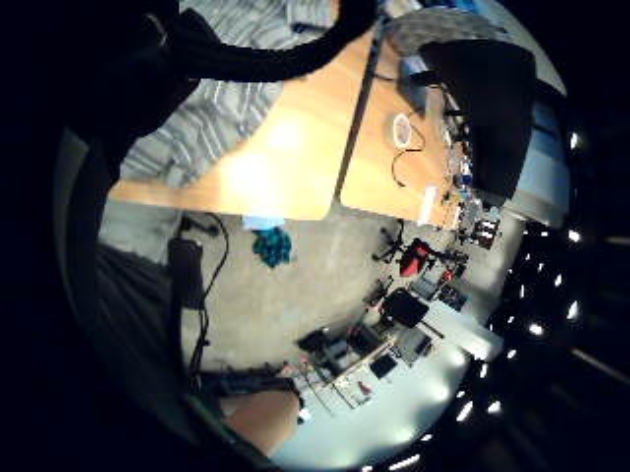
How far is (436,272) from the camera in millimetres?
3689

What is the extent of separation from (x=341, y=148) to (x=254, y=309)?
5.404 ft

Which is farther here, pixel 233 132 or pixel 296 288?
pixel 296 288

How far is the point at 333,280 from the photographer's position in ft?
5.808

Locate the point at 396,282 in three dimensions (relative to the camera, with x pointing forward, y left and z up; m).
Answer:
(2.846, -1.673, -1.437)

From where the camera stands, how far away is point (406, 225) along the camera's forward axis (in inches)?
91.09

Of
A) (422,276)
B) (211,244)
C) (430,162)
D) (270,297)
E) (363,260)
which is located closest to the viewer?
(430,162)

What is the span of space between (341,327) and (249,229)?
2.334 meters

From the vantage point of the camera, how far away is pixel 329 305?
1.867 m

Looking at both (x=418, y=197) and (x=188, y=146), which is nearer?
(x=188, y=146)

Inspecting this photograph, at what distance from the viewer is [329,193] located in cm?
31.7

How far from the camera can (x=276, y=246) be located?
114.3cm

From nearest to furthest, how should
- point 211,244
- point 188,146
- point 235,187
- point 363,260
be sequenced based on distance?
point 188,146 → point 235,187 → point 211,244 → point 363,260

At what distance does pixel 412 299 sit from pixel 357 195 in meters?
2.405

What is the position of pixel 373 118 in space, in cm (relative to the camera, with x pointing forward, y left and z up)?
(37.0, -15.5, 27.2)

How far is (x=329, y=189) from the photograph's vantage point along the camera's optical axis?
0.314 m

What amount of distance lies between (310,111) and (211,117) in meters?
0.166

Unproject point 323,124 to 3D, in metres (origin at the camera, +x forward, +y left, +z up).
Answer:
(0.263, -0.011, 0.172)

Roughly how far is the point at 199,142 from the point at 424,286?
520.9 cm

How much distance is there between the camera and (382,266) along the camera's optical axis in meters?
2.317

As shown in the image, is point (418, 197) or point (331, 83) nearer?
point (331, 83)

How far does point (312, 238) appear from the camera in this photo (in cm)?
144.9

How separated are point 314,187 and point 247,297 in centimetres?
142.8
